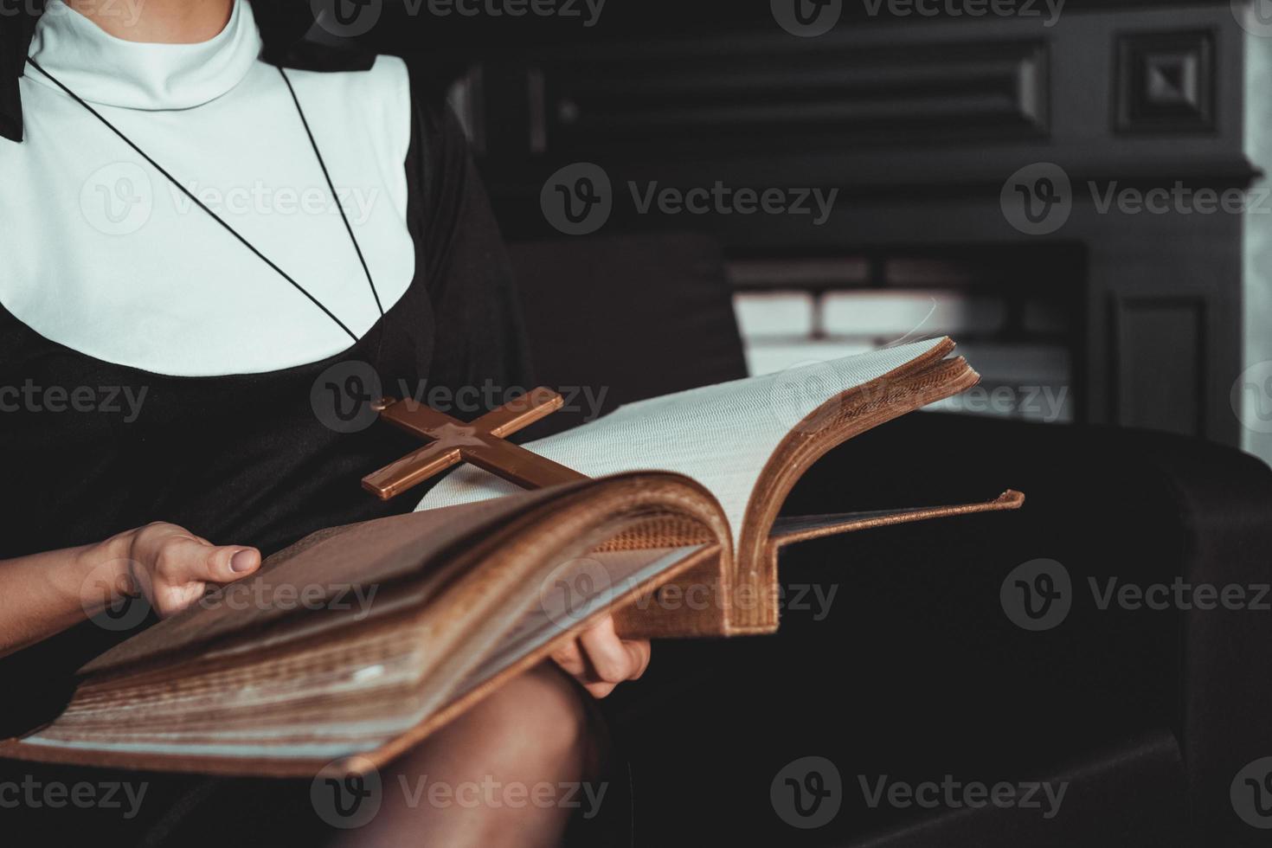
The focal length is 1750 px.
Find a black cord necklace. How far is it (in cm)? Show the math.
Pixel: (222, 221)
Opposite edges: (27, 59), (383, 308)
Span in pixels = √((383 − 27)² + (308 − 59)²) = 434 px
Real span ≈ 22.1 cm
Depth = focal length × real span ÷ span in pixels = 1750 × 22.1 ÷ 434 = 89.1 cm
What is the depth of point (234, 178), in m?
0.909
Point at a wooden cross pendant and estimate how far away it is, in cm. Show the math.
Pixel: (470, 445)
Opposite edges: (362, 478), (584, 476)
Span in pixels = √((584 − 362)² + (478 − 476)²) = 222 px
Real span ≈ 10.0 cm
Depth = focal length × real span ÷ span in pixels = 1750 × 10.0 ÷ 222 = 78.8 cm
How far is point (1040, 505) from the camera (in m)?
0.943
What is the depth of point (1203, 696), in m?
0.877
